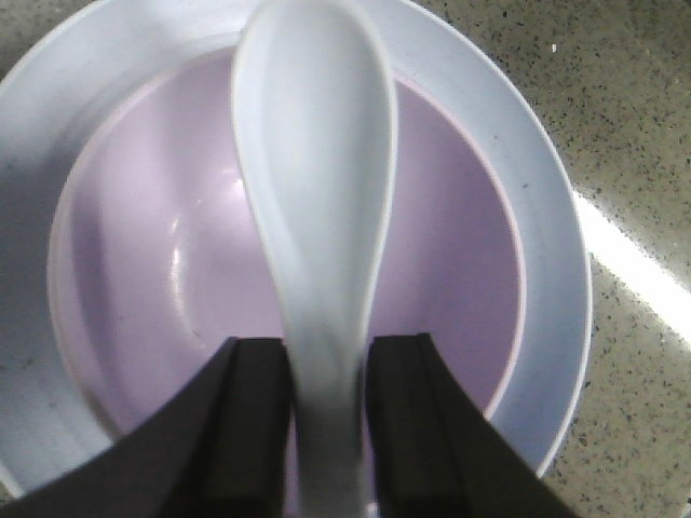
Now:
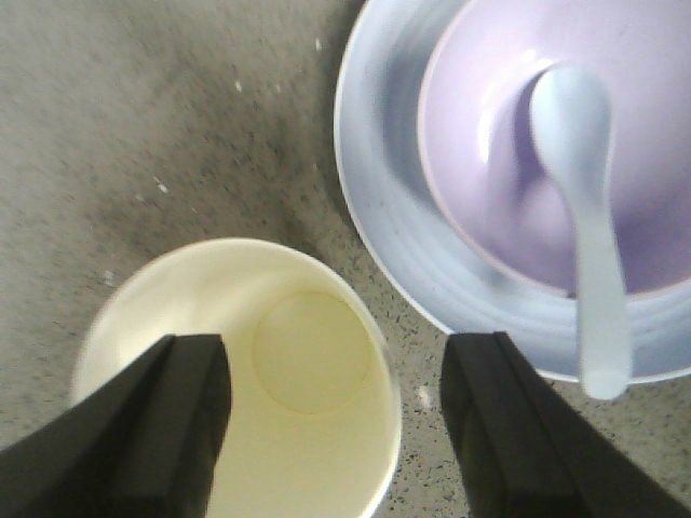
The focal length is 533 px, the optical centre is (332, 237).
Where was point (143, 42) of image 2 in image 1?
out of view
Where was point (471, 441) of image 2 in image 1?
on the gripper
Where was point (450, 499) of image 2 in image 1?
out of view
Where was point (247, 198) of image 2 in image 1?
out of view
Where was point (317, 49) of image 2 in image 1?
out of view
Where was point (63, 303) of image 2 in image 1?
out of view
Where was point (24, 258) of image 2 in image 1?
out of view
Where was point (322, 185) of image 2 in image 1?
out of view
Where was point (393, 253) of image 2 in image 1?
[17, 444]
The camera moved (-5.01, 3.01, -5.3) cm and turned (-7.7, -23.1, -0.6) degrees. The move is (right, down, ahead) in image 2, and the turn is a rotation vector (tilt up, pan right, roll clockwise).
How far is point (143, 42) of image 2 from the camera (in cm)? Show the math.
In image 1: out of view, so can't triangulate
Depth ≈ 29.8 cm
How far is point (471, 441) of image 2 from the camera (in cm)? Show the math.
In image 1: it moves with the camera, so can't triangulate
Depth ≈ 9.5 cm
